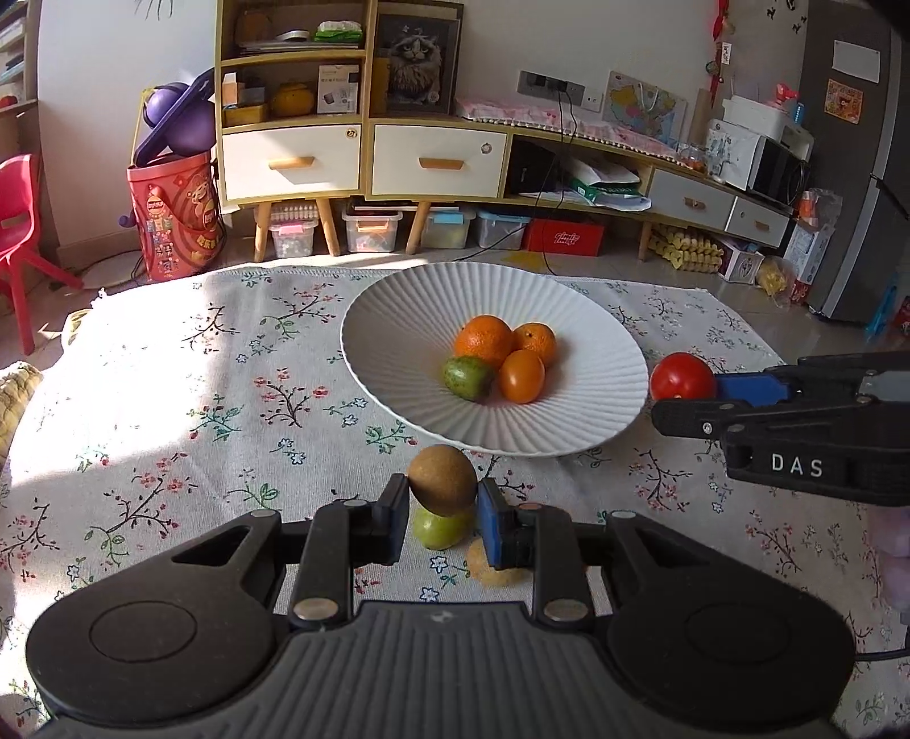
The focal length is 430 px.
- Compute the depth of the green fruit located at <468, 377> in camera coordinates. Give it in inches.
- ~10.3 in
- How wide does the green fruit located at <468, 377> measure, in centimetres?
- ~3.2 cm
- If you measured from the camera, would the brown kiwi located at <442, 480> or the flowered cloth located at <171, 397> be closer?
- the brown kiwi
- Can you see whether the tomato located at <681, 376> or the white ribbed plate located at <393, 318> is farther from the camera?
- the white ribbed plate
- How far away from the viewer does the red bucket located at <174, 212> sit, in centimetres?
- ~89.4 cm
